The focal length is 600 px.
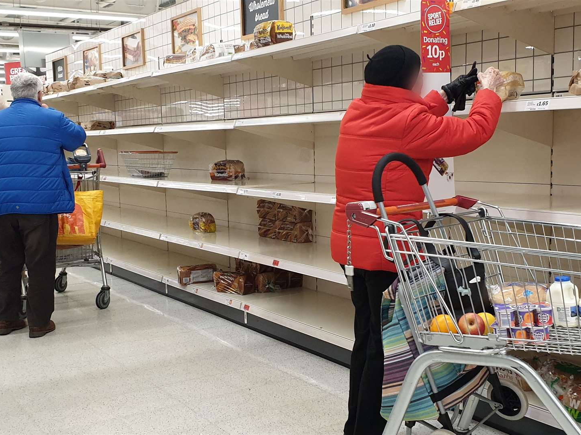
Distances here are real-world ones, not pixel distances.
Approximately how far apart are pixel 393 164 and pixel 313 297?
2190 millimetres

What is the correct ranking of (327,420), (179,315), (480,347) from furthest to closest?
(179,315) → (327,420) → (480,347)

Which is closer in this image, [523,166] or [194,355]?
[523,166]

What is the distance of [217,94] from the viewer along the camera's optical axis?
207 inches

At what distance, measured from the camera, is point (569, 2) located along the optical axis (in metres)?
2.54

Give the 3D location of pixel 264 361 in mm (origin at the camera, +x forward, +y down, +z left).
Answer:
(3585, 859, 152)

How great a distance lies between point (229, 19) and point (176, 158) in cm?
175

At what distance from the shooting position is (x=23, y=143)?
4.04 metres

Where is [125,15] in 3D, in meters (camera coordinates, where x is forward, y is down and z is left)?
(12.01, -4.01, 3.26)

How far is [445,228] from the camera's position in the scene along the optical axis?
2685 mm

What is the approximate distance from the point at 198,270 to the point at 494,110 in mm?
3209

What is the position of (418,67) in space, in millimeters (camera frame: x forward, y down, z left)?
(2250, -562, -479)

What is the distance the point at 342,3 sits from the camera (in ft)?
12.7

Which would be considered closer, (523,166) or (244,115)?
(523,166)

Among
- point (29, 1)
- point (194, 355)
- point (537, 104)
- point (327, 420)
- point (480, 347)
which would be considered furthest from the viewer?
point (29, 1)

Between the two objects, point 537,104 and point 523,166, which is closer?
point 537,104

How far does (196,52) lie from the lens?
472 cm

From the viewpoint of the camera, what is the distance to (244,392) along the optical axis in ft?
10.3

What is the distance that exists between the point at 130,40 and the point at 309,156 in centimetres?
318

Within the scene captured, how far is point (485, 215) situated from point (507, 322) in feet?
1.93

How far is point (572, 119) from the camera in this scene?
2757 millimetres

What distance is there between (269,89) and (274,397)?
2.59 m

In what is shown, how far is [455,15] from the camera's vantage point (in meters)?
2.64
